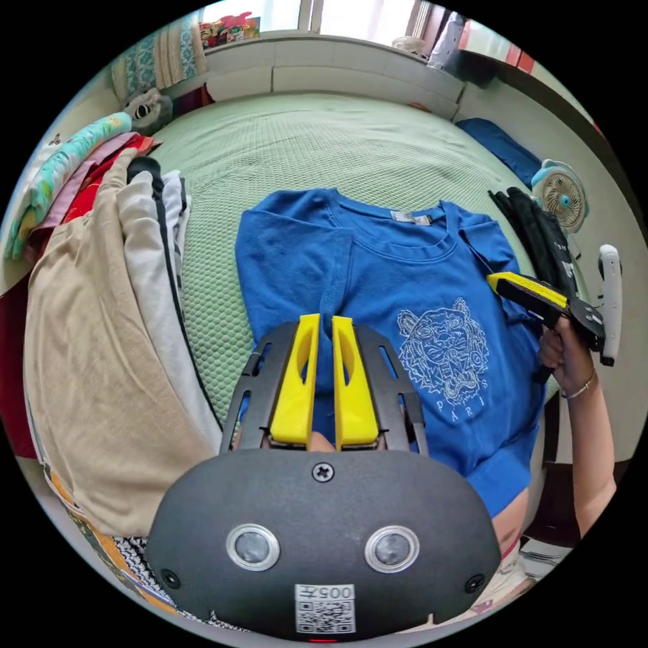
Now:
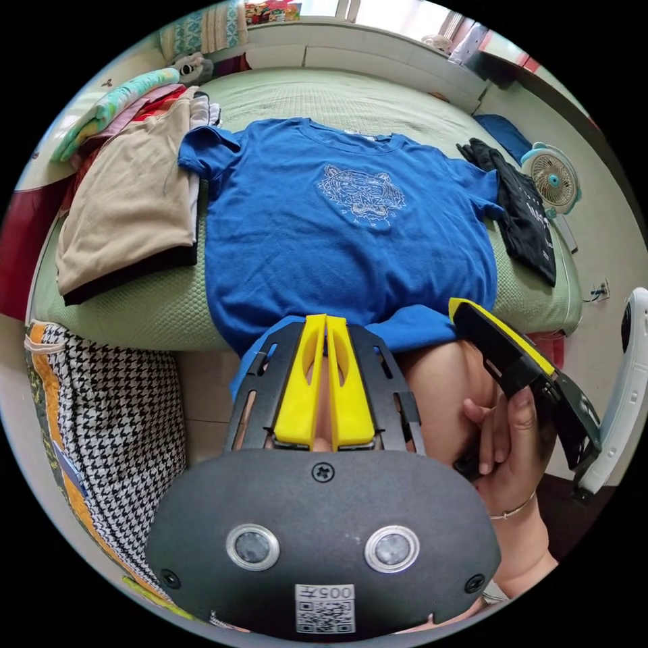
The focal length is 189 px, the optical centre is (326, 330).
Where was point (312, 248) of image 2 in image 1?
hidden
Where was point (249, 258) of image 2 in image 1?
hidden
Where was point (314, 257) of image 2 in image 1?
hidden
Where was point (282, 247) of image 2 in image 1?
hidden
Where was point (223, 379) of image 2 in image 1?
hidden
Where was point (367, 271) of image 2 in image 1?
[458, 463]
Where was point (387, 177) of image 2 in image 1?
[465, 309]
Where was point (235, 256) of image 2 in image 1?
hidden
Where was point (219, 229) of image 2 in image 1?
hidden
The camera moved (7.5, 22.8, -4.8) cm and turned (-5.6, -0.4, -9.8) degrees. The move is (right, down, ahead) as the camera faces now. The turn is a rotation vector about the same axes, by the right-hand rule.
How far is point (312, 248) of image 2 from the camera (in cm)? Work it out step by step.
Match in image 1: hidden, so can't triangulate
Estimated depth ≈ 21.1 cm
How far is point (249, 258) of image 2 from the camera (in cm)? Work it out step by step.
Match in image 1: hidden, so can't triangulate
Estimated depth ≈ 20.4 cm
